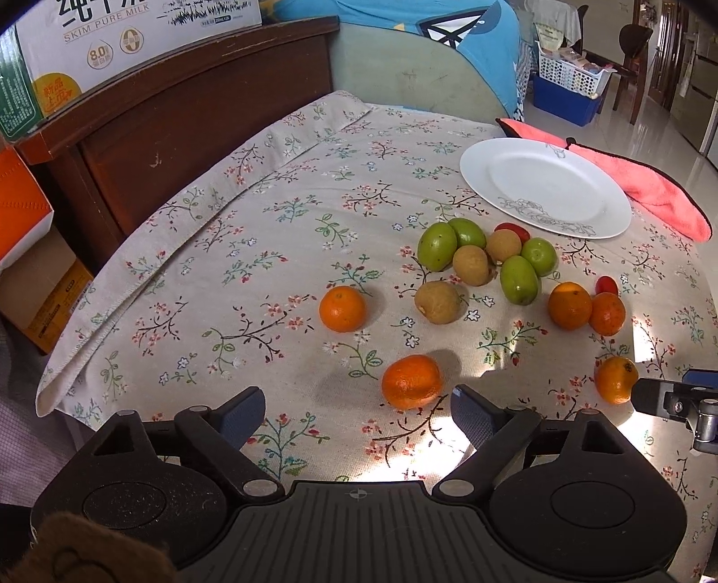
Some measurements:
Query: Tell me whether the point at (x=537, y=115) is closer to the camera than the point at (x=367, y=309). Answer yes or no.
Result: no
Query: Depth to the point at (x=404, y=38), please.
Result: Measured from the camera, the point at (x=404, y=38) is 398 millimetres away.
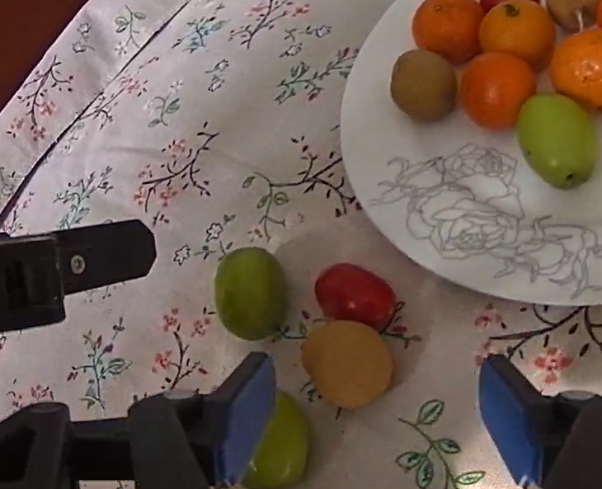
Query: Tell me whether the point at (x=241, y=139) is closer to the camera than the point at (x=349, y=146). Answer yes or no.
Result: no
Query: Depth to the point at (x=363, y=9), please.
Result: Measured from the camera, the point at (x=363, y=9) is 313 millimetres away.
